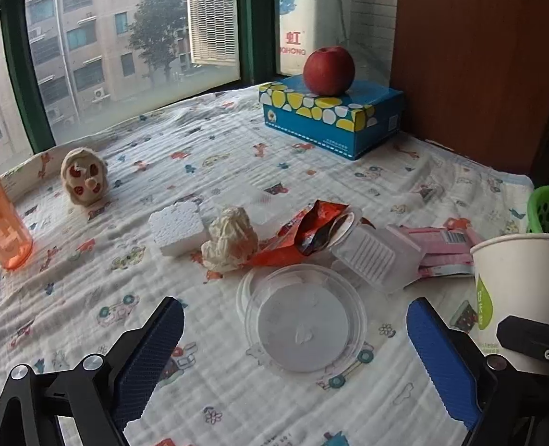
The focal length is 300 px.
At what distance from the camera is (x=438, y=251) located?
26.1 cm

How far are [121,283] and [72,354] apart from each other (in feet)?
0.33

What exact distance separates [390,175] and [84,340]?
1.451 feet

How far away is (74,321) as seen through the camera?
25.1cm

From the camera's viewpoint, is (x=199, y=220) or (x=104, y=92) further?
(x=104, y=92)

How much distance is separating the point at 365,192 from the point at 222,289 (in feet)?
0.74

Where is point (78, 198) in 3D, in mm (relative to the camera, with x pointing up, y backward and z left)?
(37, -383, 303)

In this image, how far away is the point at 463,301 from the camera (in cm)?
23.5

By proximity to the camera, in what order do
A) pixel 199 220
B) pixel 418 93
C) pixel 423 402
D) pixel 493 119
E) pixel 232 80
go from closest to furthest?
1. pixel 423 402
2. pixel 199 220
3. pixel 493 119
4. pixel 418 93
5. pixel 232 80

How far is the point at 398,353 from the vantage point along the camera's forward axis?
21.2 centimetres

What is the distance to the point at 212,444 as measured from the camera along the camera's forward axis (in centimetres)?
16.9

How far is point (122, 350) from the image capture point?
0.254 ft

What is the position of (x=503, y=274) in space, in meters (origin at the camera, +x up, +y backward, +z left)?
(-0.031, -0.132, -0.132)

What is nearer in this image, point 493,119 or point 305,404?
point 305,404

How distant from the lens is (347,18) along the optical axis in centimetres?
90.6

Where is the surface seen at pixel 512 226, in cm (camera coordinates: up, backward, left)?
(-0.6, -30.0, -31.5)

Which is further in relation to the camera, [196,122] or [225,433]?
[196,122]

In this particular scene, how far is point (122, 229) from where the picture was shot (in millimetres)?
354

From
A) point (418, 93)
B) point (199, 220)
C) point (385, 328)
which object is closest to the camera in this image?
point (385, 328)

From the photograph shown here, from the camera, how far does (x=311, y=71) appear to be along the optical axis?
1.377 feet

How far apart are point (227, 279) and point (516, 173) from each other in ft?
1.61

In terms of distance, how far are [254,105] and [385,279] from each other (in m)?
0.57

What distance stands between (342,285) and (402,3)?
1.542ft
